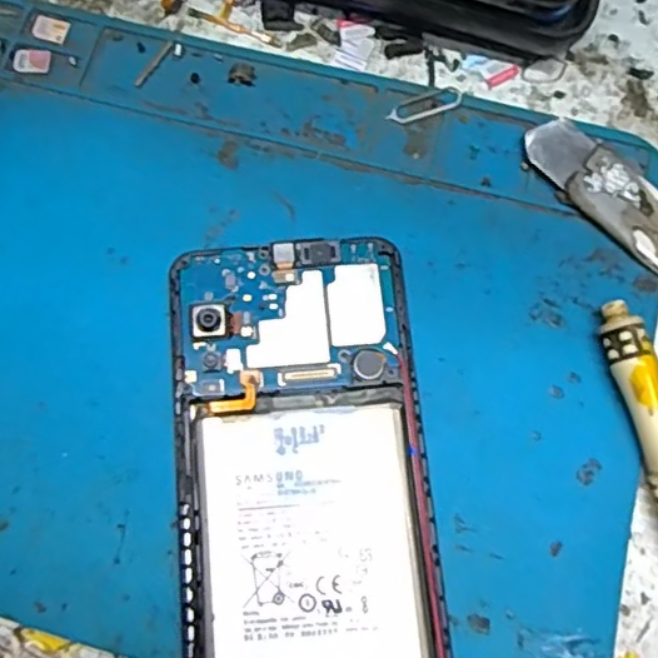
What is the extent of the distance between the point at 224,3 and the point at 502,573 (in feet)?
0.698

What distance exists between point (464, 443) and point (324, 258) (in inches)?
2.79

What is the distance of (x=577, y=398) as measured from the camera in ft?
0.750

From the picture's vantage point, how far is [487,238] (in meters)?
0.241

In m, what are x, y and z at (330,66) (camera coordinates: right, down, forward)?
(0.000, -0.092, 0.258)

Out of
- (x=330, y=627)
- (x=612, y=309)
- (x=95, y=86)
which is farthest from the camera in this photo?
(x=95, y=86)

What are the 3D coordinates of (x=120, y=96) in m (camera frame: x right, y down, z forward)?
(-0.073, -0.081, 0.250)

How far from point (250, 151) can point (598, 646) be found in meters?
0.183

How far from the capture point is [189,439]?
21.4 cm

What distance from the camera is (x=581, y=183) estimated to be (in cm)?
24.2

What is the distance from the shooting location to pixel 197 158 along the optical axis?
9.64 inches

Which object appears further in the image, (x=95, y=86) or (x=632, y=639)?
(x=95, y=86)

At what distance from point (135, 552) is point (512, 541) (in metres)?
0.109

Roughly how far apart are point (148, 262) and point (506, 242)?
4.56 inches

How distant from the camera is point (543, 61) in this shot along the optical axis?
0.262 meters

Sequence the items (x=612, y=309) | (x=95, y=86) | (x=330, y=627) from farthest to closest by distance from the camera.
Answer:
(x=95, y=86) → (x=612, y=309) → (x=330, y=627)

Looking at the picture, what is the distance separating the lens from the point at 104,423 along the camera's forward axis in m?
0.221

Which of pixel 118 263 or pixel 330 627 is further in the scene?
pixel 118 263

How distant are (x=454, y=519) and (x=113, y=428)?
0.106 meters

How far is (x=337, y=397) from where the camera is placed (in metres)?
0.220

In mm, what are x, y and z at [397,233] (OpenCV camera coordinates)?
(22, -31, 239)

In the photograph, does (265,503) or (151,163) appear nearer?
(265,503)

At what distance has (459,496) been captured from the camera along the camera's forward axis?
218 millimetres
